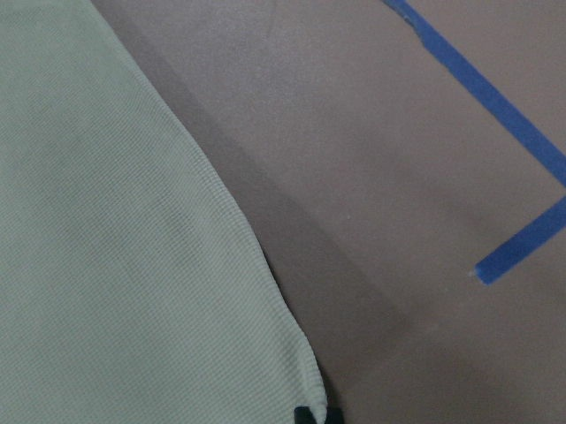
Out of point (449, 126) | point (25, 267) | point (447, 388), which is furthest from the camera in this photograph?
point (25, 267)

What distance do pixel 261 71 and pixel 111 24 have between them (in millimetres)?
99

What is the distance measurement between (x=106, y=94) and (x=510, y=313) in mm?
231

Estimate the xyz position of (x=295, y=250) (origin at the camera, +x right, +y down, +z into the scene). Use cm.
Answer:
(0.6, 1.9, 19.4)

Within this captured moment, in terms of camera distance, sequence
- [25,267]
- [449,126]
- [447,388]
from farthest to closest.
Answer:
1. [25,267]
2. [449,126]
3. [447,388]

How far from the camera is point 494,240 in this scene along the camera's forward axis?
180 millimetres

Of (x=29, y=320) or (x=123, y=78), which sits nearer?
(x=29, y=320)

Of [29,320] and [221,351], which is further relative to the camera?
[29,320]

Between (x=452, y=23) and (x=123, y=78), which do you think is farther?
(x=123, y=78)

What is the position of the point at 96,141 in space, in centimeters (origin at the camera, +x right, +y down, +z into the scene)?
(-10.3, -3.8, 22.5)

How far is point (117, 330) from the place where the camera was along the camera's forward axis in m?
0.20

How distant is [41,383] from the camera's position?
0.653 feet

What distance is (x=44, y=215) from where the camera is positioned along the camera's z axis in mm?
220

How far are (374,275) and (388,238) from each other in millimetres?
18

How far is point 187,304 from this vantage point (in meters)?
0.19

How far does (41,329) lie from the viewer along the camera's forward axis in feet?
0.68

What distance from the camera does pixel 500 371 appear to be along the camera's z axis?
0.17m

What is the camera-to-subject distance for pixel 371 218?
19.1cm

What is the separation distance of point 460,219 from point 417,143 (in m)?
0.04

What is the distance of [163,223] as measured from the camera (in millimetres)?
207

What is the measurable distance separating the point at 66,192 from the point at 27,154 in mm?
36

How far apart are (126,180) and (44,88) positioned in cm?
8.2

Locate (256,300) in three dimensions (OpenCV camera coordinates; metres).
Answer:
(-0.013, 0.041, 0.185)
